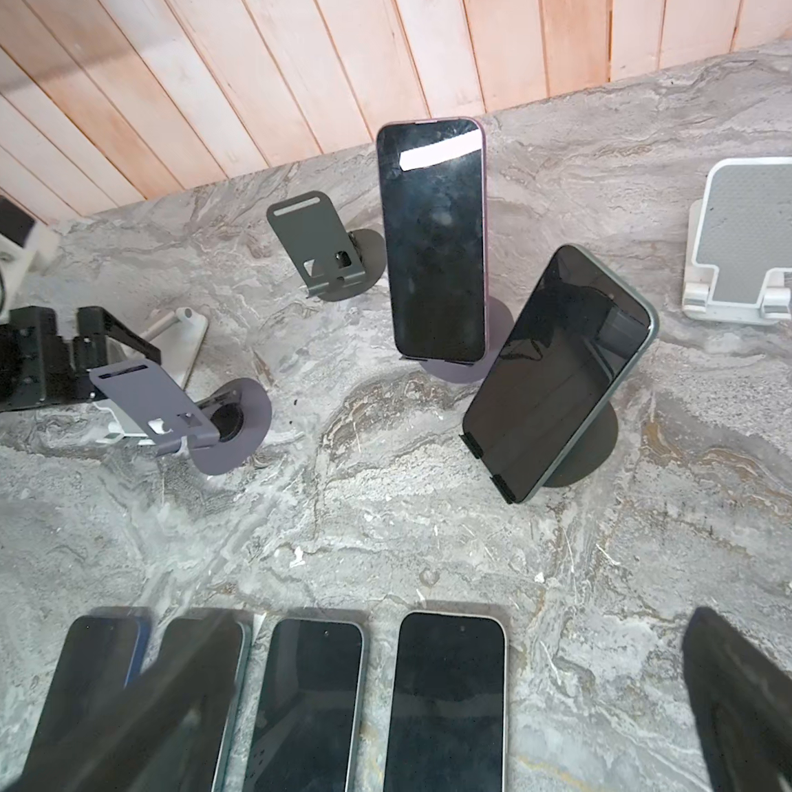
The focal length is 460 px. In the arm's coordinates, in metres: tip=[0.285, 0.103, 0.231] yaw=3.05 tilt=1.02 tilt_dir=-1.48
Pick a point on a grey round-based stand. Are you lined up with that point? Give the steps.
Grey round-based stand: at (594, 449)
Spot straight below the gripper: (556, 648)
Offset right in the image ≈ 0.039 m
Offset up in the image ≈ 0.113 m
Image right, in the arm's axes = (cos(yaw), sin(yaw)) = (cos(3.05), sin(3.05)) = (-0.996, 0.091)
Image up, in the arm's axes = (-sin(yaw), cos(yaw)) = (-0.091, -0.996)
Move = offset right × image right + offset up × image up = 0.039 × (-0.996, 0.091) + 0.113 × (-0.091, -0.996) = (-0.049, -0.109) m
Target = tip + move = (0.285, 0.103) + (-0.049, -0.109) = (0.236, -0.006) m
Length of the move = √((-0.049)² + (-0.109)²) = 0.120 m
Lined up (within 0.02 m)? 0.120 ≥ 0.02, so no
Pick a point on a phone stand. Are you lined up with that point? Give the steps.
Phone stand: at (754, 217)
Spot straight below the gripper: (556, 648)
Offset right in the image ≈ 0.157 m
Offset up in the image ≈ 0.219 m
Image right, in the arm's axes = (cos(yaw), sin(yaw)) = (cos(3.05), sin(3.05)) = (-0.996, 0.091)
Image up, in the arm's axes = (-sin(yaw), cos(yaw)) = (-0.091, -0.996)
Move = offset right × image right + offset up × image up = 0.157 × (-0.996, 0.091) + 0.219 × (-0.091, -0.996) = (-0.176, -0.204) m
Target = tip + move = (0.285, 0.103) + (-0.176, -0.204) = (0.109, -0.101) m
Length of the move = √((-0.176)² + (-0.204)²) = 0.269 m
Lined up (within 0.02 m)? 0.269 ≥ 0.02, so no
